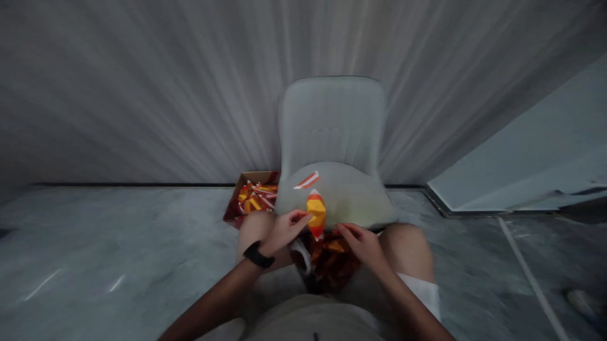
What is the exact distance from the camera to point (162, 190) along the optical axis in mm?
1388

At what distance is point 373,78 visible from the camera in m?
0.519

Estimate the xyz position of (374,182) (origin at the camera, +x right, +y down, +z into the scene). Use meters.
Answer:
(0.317, 0.072, 0.665)

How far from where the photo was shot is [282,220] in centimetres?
35.3

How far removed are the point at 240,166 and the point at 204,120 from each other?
1.383 ft

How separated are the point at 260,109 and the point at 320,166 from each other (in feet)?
1.406

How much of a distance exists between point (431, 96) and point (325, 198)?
670mm

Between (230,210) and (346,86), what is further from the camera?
(230,210)

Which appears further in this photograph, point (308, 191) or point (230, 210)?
point (230, 210)

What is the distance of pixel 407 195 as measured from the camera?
1092 mm

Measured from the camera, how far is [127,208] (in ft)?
4.024

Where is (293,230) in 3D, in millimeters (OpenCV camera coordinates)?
(-23, 187, 349)

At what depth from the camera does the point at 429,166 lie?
95.0cm

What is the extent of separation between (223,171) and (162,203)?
2.344 feet

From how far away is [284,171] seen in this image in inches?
26.39

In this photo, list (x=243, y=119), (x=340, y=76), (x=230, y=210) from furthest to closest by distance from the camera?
(x=230, y=210) → (x=243, y=119) → (x=340, y=76)

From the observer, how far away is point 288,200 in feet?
1.934

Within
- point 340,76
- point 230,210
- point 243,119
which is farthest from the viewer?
point 230,210

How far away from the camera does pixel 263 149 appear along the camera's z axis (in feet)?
2.764

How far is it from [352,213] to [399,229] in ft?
0.487

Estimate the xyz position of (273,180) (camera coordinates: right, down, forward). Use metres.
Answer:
(-0.209, 0.090, 1.027)

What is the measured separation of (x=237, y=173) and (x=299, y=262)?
845mm
